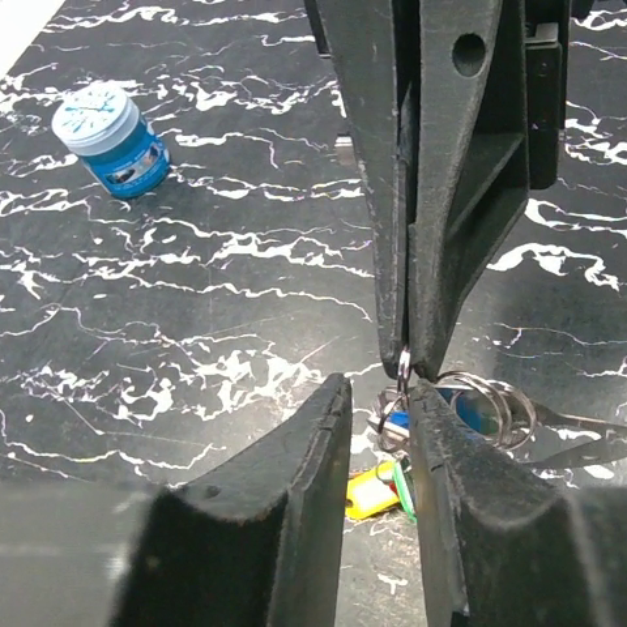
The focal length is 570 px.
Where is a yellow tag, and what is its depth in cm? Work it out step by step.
Position in the image: (371, 497)
Opposite edges: (361, 473), (381, 512)
Span in the image = sqrt((381 - 361)^2 + (512 - 473)^2) = 44 px
Real span: about 2.4 cm
Distance = focal length * real span / span in the image = 570 * 2.4 / 44 = 31.1 cm
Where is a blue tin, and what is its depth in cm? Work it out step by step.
Position in the image: (98, 123)
Opposite edges: (86, 165), (141, 114)
Span in the image = sqrt((141 - 86)^2 + (165 - 114)^2) = 75 px
Real span: about 6.1 cm
Distance = focal length * real span / span in the image = 570 * 6.1 / 75 = 46.4 cm
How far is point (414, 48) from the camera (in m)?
0.144
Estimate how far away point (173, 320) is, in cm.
41.6
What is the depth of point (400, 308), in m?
0.146
